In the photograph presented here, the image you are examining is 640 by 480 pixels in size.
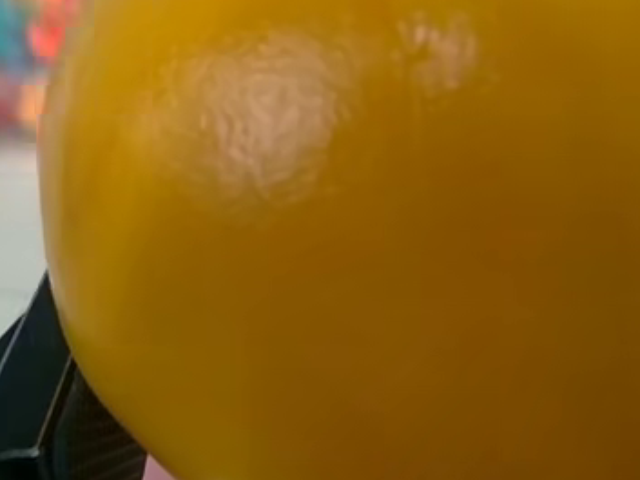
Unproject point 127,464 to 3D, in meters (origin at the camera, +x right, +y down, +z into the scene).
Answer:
(-0.019, 0.022, 0.069)

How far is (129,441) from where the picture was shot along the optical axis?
7.0 centimetres

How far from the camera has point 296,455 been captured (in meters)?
0.056

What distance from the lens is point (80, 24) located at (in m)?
0.061

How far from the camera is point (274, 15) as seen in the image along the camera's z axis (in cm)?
5.2

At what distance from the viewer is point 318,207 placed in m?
0.051

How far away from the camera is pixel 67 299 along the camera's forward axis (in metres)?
0.060

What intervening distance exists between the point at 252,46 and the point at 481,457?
35 millimetres

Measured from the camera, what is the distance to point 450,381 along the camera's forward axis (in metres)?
0.054

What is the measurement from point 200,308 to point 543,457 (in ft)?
0.091

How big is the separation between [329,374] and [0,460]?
0.091 ft

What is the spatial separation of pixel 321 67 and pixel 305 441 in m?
0.028

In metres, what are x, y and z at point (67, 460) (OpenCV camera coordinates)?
(-0.021, 0.019, 0.060)

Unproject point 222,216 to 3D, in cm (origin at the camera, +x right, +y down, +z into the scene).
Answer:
(-0.7, -0.2, 5.1)

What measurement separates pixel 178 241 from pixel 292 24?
18 mm

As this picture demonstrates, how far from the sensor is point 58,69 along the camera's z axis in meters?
0.061

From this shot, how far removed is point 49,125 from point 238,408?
0.029 meters

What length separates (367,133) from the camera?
0.051 meters
